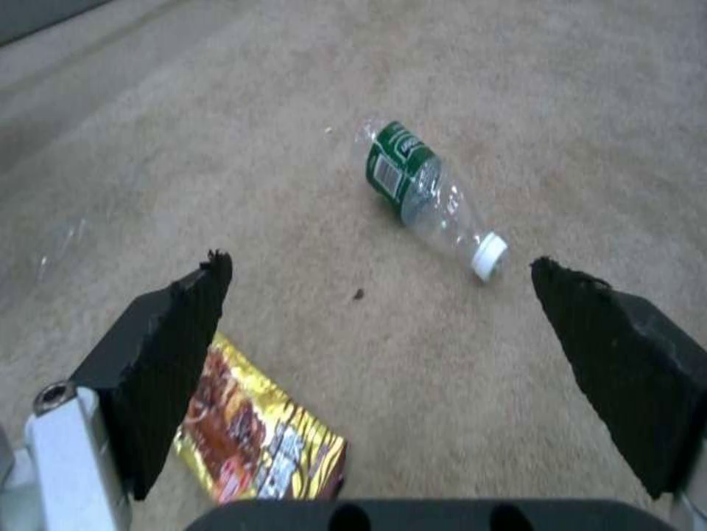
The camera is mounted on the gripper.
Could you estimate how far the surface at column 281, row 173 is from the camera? Around 44.2 cm.
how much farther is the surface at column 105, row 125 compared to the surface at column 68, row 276 Around 15.7 cm.
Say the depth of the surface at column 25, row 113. Around 54.9 cm.
